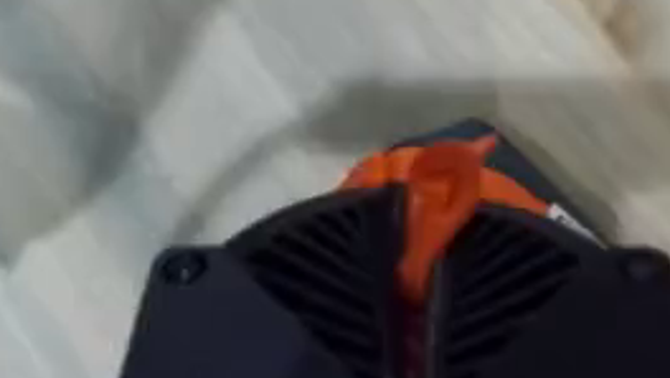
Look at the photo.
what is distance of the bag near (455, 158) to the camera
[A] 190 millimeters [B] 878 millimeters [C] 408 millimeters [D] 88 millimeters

[A] 190 millimeters

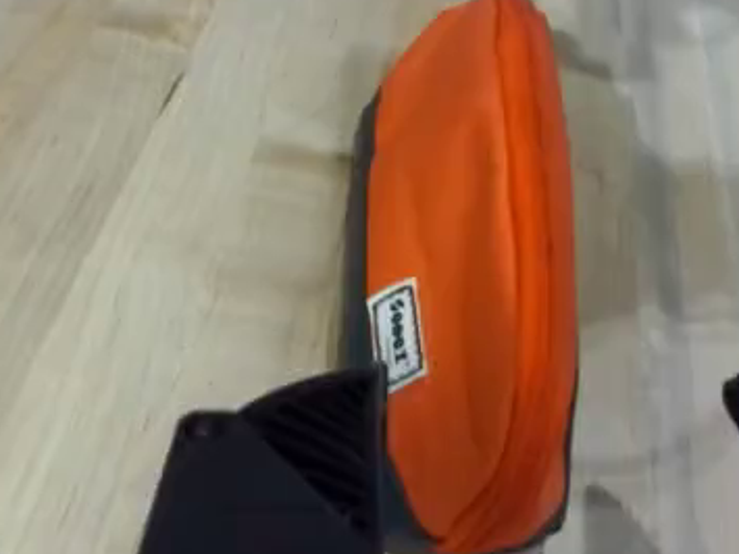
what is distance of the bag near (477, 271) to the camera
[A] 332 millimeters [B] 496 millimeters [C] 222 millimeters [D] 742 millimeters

[C] 222 millimeters

